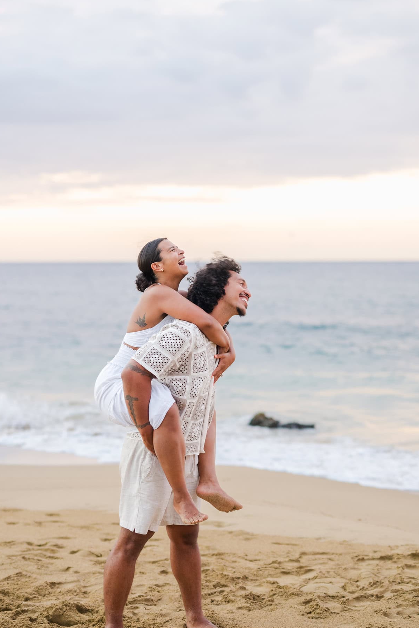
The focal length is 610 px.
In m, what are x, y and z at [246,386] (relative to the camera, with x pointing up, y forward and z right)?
(-1.90, 15.92, 0.96)

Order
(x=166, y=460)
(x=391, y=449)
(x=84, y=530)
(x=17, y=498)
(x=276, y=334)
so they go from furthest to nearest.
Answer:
(x=276, y=334) > (x=391, y=449) > (x=17, y=498) > (x=84, y=530) > (x=166, y=460)

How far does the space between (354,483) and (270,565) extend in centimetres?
354

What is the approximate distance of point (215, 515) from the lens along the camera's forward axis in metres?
6.07

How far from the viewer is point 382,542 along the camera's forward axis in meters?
5.42

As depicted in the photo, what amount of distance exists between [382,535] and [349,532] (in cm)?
30

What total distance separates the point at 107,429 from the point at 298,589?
7192 mm

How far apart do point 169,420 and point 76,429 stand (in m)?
8.33

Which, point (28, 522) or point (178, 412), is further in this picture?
point (28, 522)

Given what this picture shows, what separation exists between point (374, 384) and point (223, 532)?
11.5 m

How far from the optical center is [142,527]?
3.00 m

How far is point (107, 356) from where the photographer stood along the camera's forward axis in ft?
70.0

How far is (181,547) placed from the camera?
3183mm

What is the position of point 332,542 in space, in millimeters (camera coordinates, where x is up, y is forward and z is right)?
(-1981, 5333, 1064)

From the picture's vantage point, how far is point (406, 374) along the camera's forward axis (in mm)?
17610

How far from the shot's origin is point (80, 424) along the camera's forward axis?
11.2 m

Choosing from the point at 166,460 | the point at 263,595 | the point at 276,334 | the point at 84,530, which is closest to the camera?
the point at 166,460

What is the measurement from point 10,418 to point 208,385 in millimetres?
9232

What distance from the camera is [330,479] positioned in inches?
317

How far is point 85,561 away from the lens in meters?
4.51

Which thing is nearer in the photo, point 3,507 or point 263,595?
point 263,595

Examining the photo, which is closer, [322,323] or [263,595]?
[263,595]

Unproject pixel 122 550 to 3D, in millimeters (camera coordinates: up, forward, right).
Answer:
(-1181, 3039, -435)
